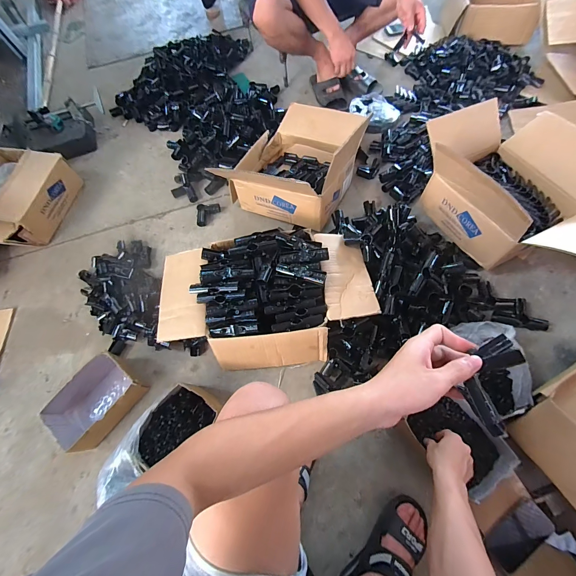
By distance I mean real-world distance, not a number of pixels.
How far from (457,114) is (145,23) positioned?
1914 millimetres

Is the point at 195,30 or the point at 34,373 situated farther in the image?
the point at 195,30

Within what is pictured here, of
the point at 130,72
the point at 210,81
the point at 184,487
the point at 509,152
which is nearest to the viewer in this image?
the point at 184,487

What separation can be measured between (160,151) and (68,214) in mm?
442

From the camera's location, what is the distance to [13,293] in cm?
100.0

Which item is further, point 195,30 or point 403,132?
point 195,30

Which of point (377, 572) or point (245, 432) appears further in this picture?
point (377, 572)

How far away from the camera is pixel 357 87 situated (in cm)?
127.4

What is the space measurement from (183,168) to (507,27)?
1.68m

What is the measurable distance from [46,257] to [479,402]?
129.2 centimetres

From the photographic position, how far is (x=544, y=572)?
61.4cm

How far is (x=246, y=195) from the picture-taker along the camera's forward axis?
0.96 meters

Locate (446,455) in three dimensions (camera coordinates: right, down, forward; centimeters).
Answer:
(31.0, 32.6, 56.4)

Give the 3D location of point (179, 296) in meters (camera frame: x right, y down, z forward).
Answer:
(-0.296, 0.023, 0.788)

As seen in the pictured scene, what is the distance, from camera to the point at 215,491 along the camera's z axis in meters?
0.30

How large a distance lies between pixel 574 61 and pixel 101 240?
6.735 ft

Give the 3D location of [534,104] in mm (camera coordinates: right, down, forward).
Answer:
(1018, -759, 1196)

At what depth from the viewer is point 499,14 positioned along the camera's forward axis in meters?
1.38

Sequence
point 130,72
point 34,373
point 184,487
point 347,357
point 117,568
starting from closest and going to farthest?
point 117,568
point 184,487
point 347,357
point 34,373
point 130,72

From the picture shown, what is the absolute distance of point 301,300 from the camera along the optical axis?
2.397 ft

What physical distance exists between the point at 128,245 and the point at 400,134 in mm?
1114

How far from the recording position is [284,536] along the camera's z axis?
1.347 feet

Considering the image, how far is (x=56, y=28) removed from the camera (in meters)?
1.64
